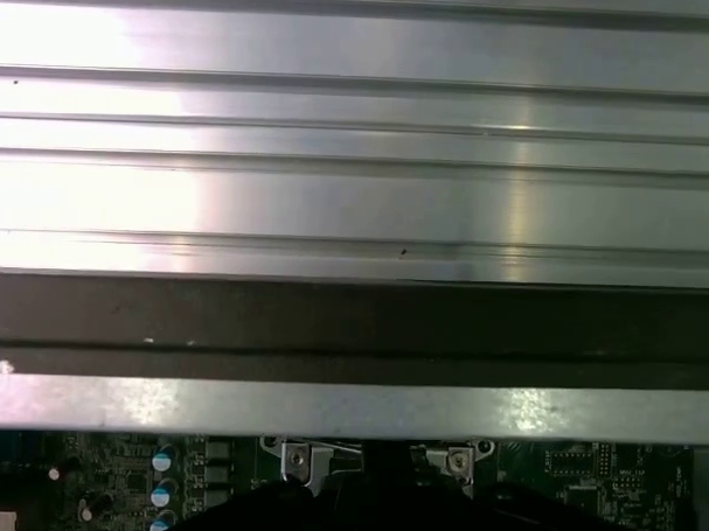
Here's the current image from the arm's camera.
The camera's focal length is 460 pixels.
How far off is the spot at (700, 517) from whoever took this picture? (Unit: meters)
0.224 meters
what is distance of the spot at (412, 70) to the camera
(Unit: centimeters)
22.6 centimeters
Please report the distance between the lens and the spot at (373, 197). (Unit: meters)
0.226 meters
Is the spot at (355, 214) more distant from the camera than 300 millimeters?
no
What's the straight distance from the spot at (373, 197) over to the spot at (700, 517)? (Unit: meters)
0.225 meters
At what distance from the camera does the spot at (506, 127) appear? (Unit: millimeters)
226 millimeters
